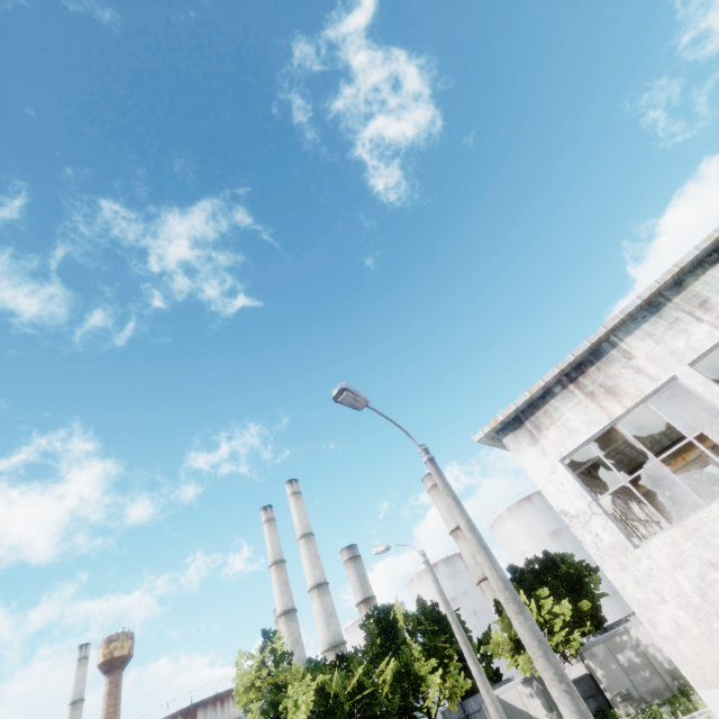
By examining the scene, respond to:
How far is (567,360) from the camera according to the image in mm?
10992

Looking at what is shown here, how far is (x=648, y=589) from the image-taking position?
28.1 feet

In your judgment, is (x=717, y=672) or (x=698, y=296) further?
(x=698, y=296)

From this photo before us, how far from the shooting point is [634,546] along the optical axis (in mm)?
9070

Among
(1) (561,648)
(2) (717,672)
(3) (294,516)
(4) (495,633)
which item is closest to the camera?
(2) (717,672)

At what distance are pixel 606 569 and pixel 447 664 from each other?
62.4 feet

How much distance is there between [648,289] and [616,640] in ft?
81.0

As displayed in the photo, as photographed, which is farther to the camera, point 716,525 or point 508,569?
point 508,569

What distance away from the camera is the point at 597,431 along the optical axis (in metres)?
10.3

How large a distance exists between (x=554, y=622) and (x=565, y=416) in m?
22.0

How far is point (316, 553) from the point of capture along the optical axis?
4597cm

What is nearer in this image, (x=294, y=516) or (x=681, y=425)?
(x=681, y=425)

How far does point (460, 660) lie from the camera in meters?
36.4

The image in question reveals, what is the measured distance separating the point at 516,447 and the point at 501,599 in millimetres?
5791

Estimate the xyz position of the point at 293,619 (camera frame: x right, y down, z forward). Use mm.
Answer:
(-8244, 32623, 45094)

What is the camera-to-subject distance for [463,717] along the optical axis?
3052cm

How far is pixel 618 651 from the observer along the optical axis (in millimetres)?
22422

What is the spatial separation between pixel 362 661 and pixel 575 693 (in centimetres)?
1695

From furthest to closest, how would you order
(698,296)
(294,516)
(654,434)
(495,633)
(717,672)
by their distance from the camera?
(294,516)
(495,633)
(654,434)
(698,296)
(717,672)

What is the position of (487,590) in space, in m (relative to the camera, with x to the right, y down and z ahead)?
(25.96, 47.00, 73.19)

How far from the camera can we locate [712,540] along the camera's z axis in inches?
318

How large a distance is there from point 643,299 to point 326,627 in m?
44.9

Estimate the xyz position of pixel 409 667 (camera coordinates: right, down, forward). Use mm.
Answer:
(2599, 16030, 18688)
